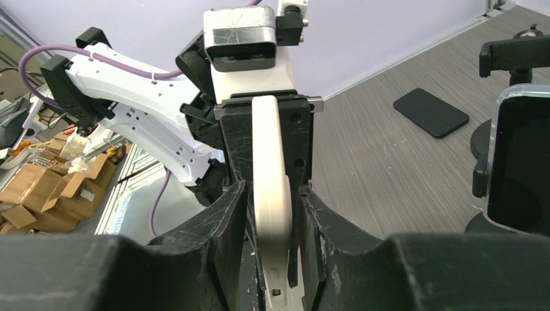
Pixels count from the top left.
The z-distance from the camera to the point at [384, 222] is 18.6 in.
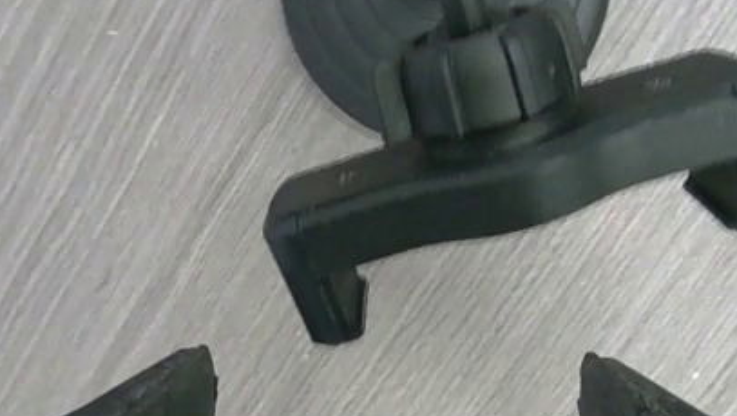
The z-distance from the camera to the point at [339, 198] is 4.5 in.
